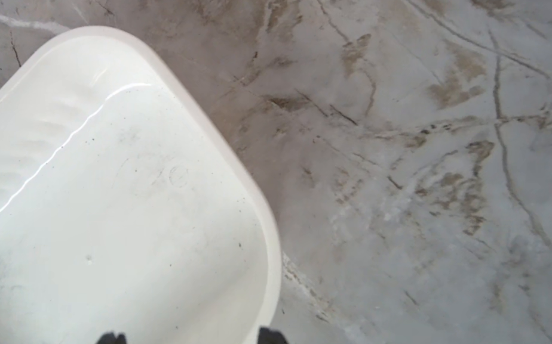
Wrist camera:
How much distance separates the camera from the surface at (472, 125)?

Around 226 mm

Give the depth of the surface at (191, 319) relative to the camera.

Around 244 mm

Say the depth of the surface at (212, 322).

Around 231 mm

